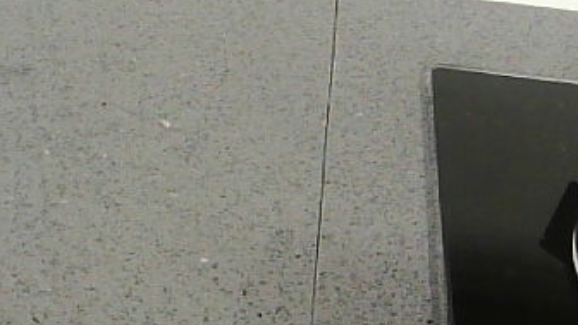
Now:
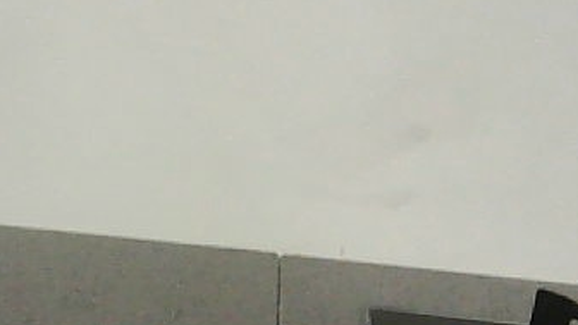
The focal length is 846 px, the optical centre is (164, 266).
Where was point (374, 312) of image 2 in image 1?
[436, 71]
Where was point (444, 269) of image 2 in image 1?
[522, 2]
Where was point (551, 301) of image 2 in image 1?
out of view
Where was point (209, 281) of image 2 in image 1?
[258, 27]
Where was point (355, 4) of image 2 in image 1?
out of view
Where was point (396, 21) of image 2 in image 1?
out of view
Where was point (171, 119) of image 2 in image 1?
out of view
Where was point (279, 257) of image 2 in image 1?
out of view
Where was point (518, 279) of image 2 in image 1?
out of view
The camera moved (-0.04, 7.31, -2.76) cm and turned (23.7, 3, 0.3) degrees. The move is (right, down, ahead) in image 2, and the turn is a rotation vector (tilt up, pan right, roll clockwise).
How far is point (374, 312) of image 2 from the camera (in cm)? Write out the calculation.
In image 1: (436, 71)
Lens distortion: small
With the camera's turn undone = (436, 71) rotated by (-23.7, -3, -0.3) degrees = (385, 425)
Disparity in y = 425 - 312 = 113 px
Pixels from centre = 425 - 266 = 159 px
Depth = (focal length * move down - pixels from centre * move ahead) / disparity = (846 * 7.31 - 159 * (-2.76)) / 113 = (6184.26 - (-438.84)) / 113 = 6623.1 / 113 = 58.6 cm
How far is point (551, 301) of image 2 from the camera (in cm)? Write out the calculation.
In image 1: out of view, so can't triangulate
Estimated depth ~ 46.0 cm
